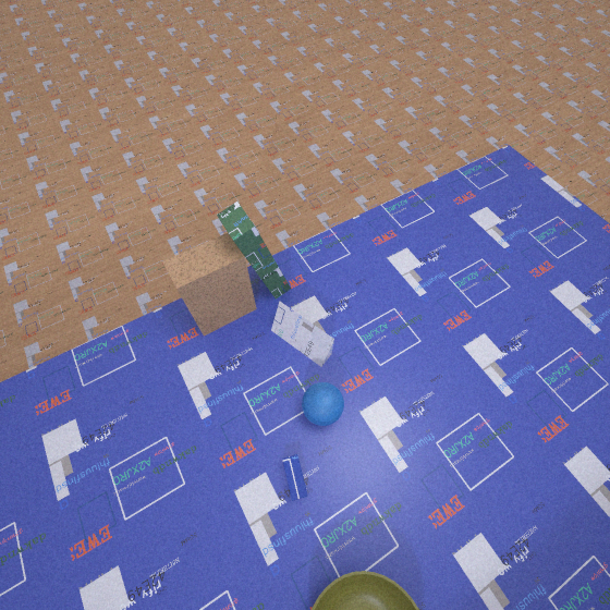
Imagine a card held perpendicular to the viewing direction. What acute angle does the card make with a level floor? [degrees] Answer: Around 29 deg.
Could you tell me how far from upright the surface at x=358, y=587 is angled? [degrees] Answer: Around 48 deg.
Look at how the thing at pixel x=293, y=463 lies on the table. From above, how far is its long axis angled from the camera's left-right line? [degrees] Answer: Around 75 deg.
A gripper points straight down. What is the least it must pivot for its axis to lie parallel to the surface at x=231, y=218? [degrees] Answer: Around 76 deg.
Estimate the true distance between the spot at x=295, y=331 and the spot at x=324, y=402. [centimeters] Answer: Around 13.3 centimeters.
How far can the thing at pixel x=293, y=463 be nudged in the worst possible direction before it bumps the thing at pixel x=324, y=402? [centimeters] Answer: Around 4.8 centimeters.
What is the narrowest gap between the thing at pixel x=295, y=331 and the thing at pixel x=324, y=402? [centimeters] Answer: Around 4.3 centimeters.
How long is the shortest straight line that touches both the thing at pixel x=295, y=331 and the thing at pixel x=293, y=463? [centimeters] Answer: Around 14.0 centimeters.
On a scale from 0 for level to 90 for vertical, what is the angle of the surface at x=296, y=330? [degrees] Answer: Around 66 deg.
